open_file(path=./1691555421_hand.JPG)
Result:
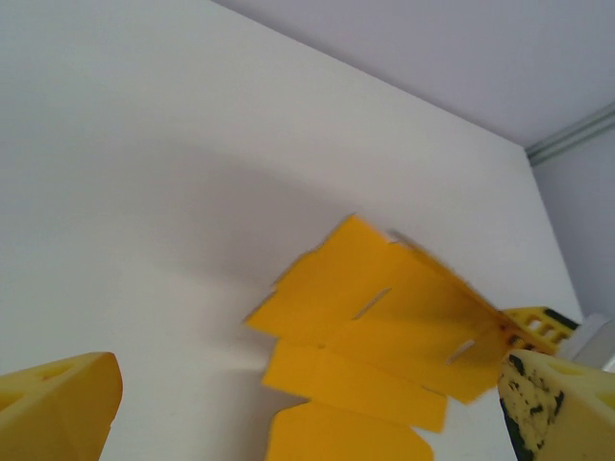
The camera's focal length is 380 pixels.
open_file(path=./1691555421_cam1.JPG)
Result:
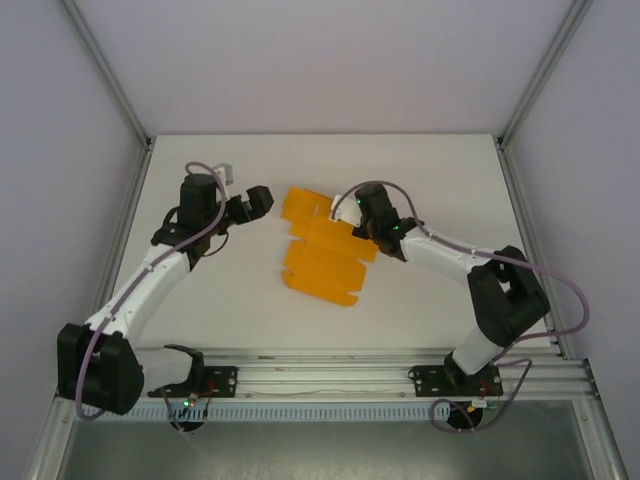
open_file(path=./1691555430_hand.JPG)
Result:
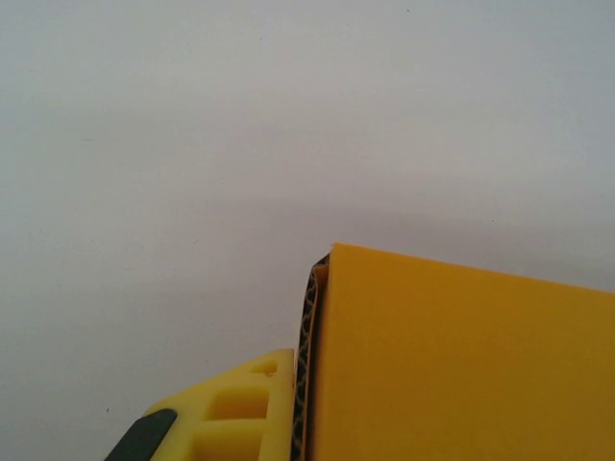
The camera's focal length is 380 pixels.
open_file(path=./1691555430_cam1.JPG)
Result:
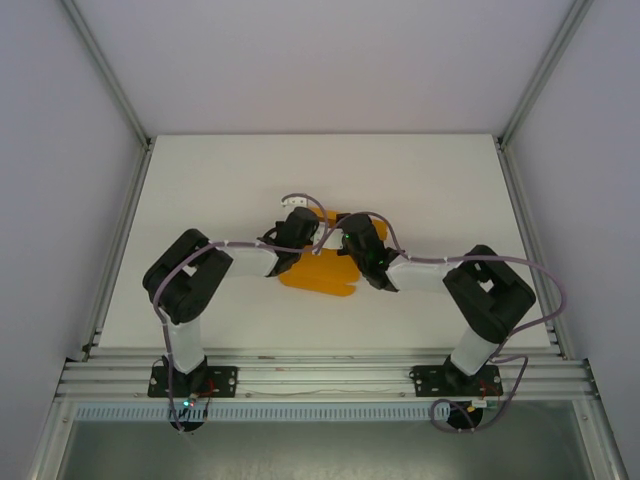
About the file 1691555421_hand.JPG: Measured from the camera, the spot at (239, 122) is 38.1 cm away.
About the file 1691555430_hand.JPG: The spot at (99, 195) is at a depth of 17.4 cm.
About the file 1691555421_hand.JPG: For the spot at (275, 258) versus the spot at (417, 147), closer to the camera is the spot at (275, 258).
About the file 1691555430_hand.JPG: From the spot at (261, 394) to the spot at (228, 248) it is 10.2 cm.
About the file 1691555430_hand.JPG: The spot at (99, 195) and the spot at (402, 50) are 20.8 cm apart.
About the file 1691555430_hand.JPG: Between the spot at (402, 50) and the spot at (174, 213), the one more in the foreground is the spot at (174, 213).
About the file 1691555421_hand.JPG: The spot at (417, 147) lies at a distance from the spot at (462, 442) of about 37.8 cm.
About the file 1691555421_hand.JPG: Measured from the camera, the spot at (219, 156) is 35.3 cm away.
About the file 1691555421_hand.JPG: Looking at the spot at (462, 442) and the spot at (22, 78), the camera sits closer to the spot at (22, 78).
